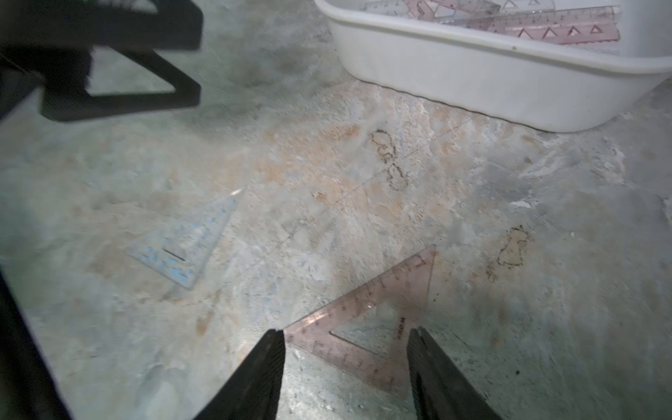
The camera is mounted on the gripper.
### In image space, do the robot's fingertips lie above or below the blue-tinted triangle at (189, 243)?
Below.

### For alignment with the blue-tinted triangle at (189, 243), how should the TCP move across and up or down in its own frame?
126 mm left, 23 mm down.

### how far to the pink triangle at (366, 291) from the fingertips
62 mm.

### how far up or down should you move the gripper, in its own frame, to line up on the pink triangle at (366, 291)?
28 mm down.

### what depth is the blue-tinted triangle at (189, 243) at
193 mm.

